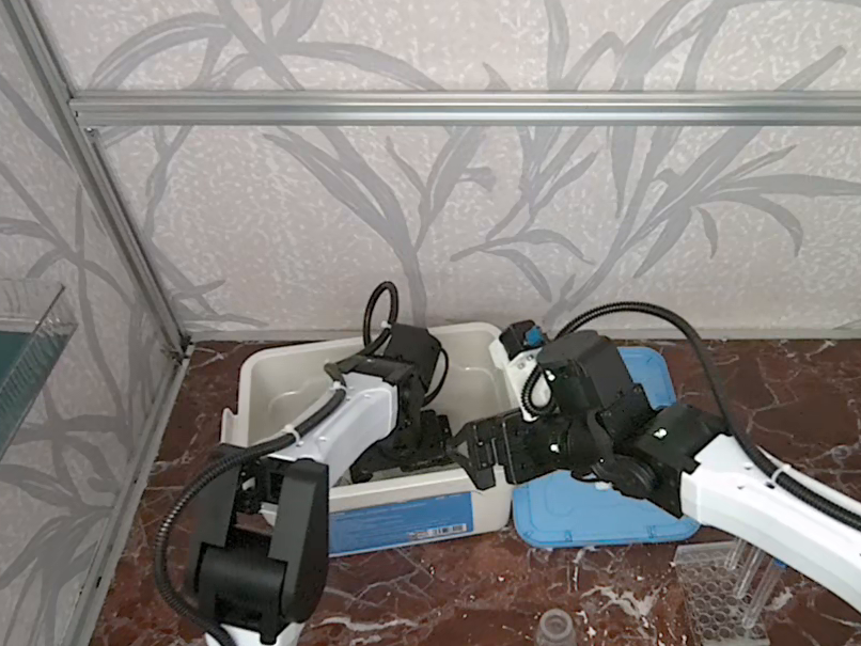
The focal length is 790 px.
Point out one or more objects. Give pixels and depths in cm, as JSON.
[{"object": "clear test tube rack", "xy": [729, 589], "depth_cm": 93.8}, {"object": "small glass jar", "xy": [554, 641], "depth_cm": 84.8}]
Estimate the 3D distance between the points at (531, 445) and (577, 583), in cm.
30.1
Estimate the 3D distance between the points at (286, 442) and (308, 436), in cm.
2.4
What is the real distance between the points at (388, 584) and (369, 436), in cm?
30.8
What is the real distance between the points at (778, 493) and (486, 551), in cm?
51.3
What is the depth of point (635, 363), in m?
1.204
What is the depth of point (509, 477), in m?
0.737
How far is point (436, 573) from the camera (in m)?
0.980
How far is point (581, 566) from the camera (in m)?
0.984
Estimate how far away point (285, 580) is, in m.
0.587
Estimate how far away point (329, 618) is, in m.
0.940
